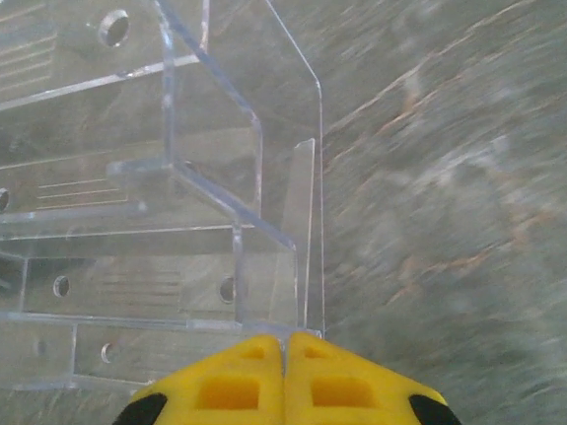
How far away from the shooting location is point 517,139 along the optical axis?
104 millimetres

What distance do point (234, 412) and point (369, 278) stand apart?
6.4 centimetres

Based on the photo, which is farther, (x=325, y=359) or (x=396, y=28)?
(x=396, y=28)

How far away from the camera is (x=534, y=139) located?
102 mm

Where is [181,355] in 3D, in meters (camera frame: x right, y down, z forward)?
(-0.034, 0.048, 0.130)

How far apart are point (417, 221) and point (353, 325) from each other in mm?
36

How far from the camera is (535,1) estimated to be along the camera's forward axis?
0.352ft

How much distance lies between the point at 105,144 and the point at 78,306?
0.207 ft

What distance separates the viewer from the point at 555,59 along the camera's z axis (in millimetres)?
103

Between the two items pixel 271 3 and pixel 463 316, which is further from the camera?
pixel 271 3

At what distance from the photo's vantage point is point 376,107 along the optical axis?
12.0 cm

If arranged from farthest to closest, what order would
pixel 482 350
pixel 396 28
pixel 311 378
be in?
pixel 396 28, pixel 482 350, pixel 311 378

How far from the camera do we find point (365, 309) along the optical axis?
11.2 centimetres

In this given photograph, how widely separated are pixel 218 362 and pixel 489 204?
0.081 meters

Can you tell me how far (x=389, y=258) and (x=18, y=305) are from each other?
0.492ft

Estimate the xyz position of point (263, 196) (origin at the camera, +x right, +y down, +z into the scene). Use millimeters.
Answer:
(-6, -5, 120)

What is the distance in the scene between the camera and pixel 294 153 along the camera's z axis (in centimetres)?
12.2

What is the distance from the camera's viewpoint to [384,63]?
0.121m

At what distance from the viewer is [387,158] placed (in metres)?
0.117

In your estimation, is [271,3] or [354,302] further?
[271,3]

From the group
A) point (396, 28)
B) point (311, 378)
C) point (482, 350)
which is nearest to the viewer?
point (311, 378)

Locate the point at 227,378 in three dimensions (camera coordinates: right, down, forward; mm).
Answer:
(-10, 30, 71)

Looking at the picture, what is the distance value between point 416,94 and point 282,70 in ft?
0.145
